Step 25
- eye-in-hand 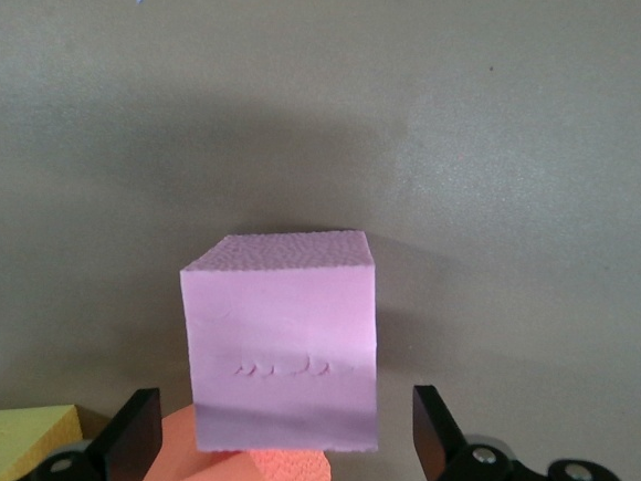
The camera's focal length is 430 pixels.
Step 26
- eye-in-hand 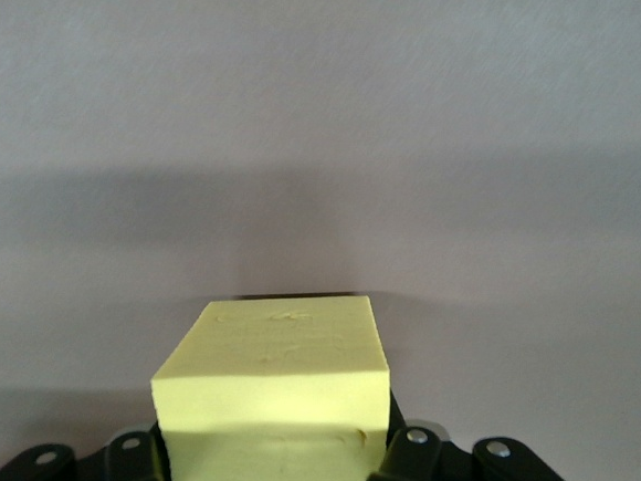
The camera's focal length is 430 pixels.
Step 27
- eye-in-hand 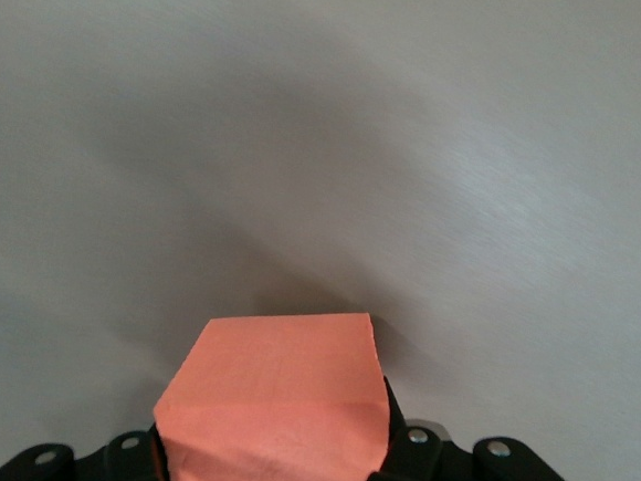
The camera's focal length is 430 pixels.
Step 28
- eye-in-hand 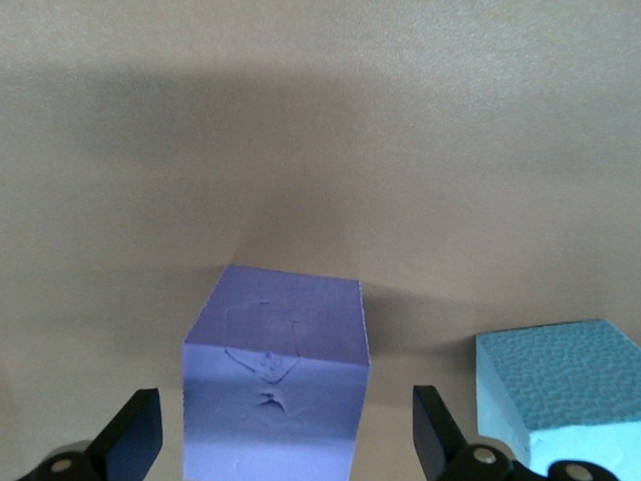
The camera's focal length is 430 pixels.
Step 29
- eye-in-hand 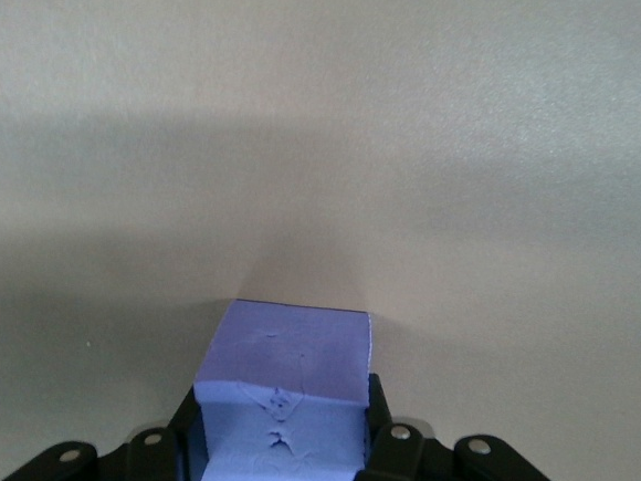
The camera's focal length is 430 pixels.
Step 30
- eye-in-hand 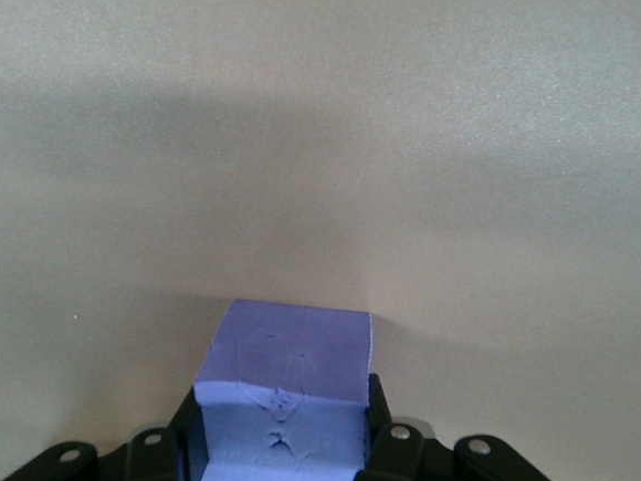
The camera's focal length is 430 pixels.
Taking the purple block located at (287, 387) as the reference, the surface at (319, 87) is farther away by 0.023 m.
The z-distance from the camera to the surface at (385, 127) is 0.160 m.
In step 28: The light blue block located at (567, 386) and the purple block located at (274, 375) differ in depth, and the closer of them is the purple block.
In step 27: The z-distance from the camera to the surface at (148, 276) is 0.177 m.
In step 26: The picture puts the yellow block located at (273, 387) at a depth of 0.104 m.
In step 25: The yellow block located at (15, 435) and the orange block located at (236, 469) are 0.117 m apart.
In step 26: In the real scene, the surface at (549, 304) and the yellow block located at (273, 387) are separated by 0.127 m, point to point.
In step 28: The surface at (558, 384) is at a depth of 0.162 m.
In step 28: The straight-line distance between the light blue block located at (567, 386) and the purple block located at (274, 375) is 0.111 m.
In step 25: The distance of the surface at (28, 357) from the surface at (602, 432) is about 0.273 m.
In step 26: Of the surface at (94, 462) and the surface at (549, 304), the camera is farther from the surface at (549, 304).
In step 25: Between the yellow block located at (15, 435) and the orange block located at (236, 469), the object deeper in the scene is the yellow block.
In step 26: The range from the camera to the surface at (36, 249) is 0.175 m.
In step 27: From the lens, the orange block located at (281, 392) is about 0.115 m away.
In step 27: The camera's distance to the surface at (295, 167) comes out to 0.161 m.
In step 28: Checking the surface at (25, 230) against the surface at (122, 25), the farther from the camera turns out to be the surface at (25, 230).
